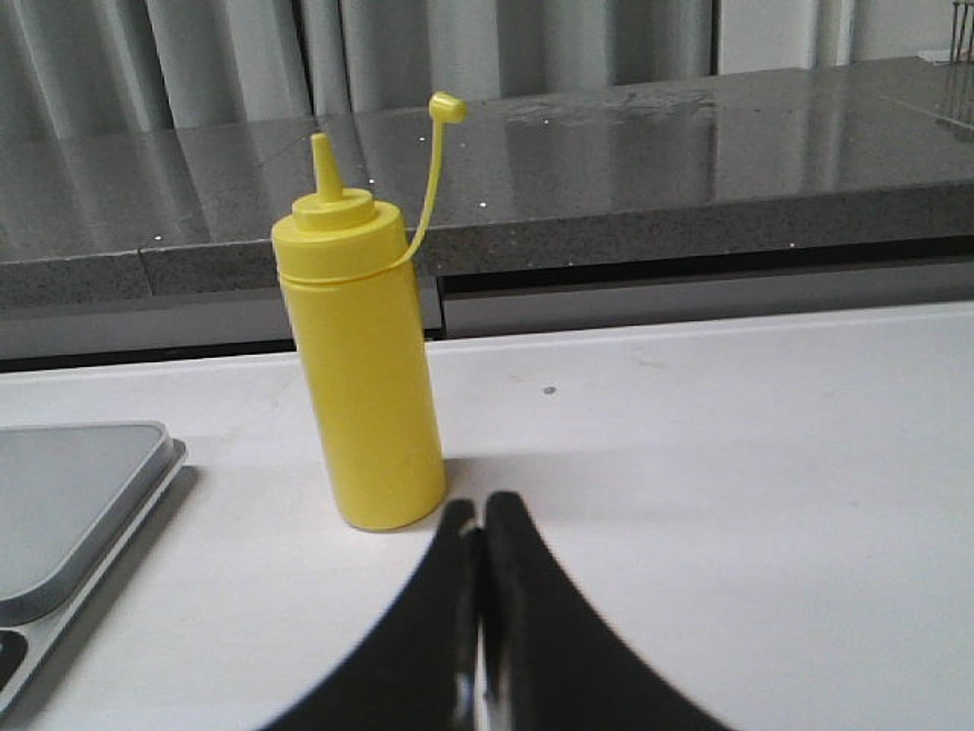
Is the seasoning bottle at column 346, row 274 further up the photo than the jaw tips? yep
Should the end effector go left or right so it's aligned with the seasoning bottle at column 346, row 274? left
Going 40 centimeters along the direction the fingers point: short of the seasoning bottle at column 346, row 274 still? nope
